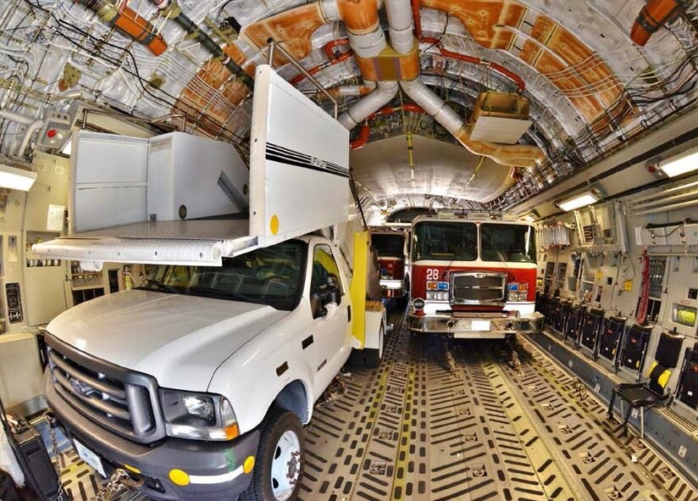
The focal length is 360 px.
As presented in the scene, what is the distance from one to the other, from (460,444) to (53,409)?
360cm

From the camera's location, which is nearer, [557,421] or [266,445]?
[266,445]

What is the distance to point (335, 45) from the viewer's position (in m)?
4.76

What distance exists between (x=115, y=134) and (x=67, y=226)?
1317 mm

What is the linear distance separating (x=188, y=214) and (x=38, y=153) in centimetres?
167

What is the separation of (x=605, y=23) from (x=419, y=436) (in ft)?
15.3

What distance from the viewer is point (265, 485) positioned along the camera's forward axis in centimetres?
233

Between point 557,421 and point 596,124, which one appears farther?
point 596,124

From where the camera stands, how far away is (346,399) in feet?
14.9

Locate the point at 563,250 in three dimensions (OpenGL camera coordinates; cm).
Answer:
(465, 0, -774)

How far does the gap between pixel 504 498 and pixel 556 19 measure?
4.75 m

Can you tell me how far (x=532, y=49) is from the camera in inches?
178

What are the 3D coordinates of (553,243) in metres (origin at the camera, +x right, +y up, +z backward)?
(4.44, 0.15, -7.77)

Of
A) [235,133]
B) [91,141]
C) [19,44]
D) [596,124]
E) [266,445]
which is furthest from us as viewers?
[235,133]

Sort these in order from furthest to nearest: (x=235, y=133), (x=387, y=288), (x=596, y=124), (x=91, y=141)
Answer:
(x=387, y=288), (x=235, y=133), (x=596, y=124), (x=91, y=141)

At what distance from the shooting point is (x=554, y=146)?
20.7 ft

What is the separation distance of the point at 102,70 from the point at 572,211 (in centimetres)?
769

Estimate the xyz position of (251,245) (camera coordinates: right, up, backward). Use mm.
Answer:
(-681, 35, -2492)

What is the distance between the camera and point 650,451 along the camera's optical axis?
12.0 ft

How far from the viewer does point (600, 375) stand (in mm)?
4938

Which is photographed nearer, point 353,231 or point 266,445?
point 266,445

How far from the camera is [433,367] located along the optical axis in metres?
5.84

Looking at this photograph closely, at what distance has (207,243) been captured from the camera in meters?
2.35
